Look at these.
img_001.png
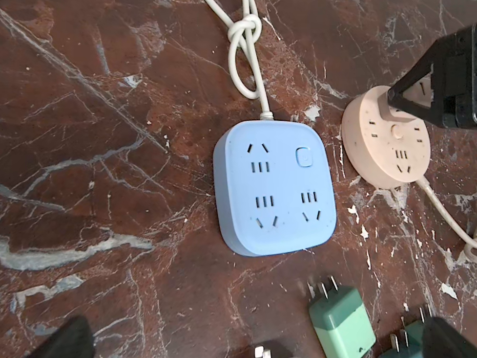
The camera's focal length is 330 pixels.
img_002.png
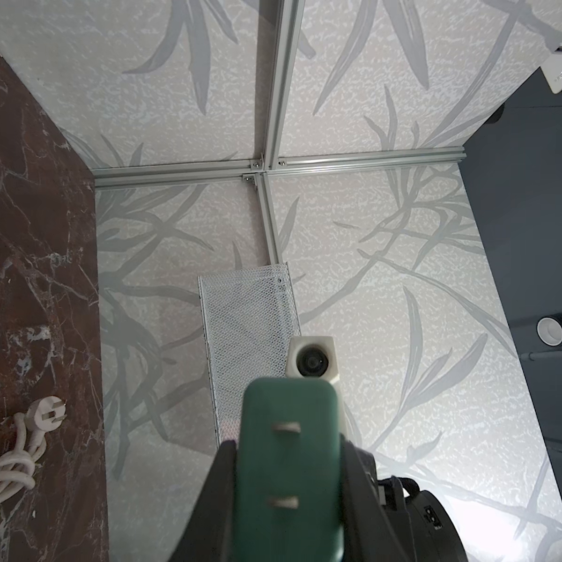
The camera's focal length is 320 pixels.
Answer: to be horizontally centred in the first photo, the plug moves left.
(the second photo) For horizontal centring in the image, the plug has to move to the right.
